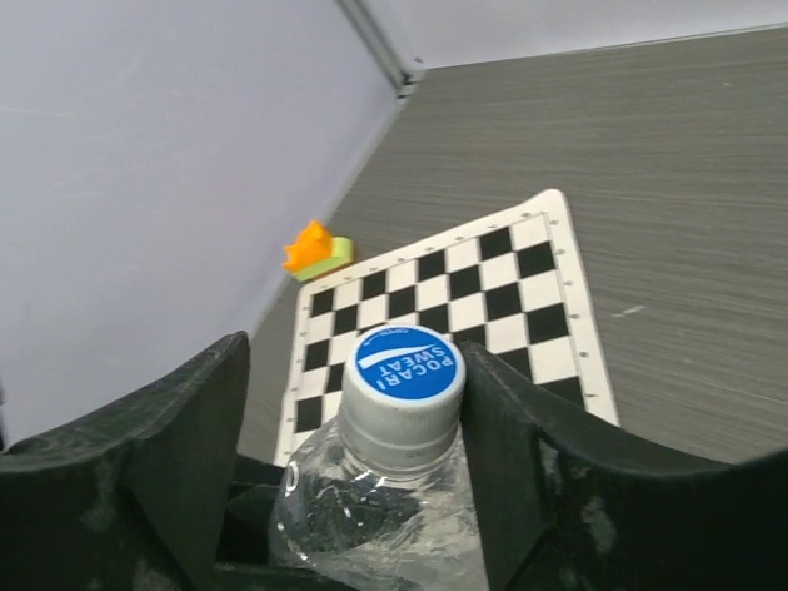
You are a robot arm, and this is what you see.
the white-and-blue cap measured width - 0.027 m
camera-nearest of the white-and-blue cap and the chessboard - the white-and-blue cap
